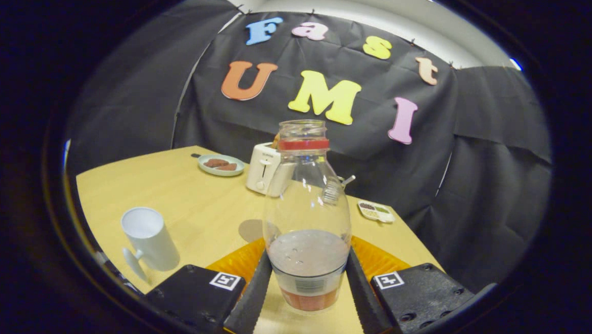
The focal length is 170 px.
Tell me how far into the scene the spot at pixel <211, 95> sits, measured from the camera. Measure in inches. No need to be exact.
35 inches
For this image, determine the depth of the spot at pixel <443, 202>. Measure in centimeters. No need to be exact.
70 centimeters
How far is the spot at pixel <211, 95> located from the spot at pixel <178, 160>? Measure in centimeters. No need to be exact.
54 centimeters
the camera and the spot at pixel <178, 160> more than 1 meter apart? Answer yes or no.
No
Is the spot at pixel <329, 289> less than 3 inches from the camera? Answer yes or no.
No
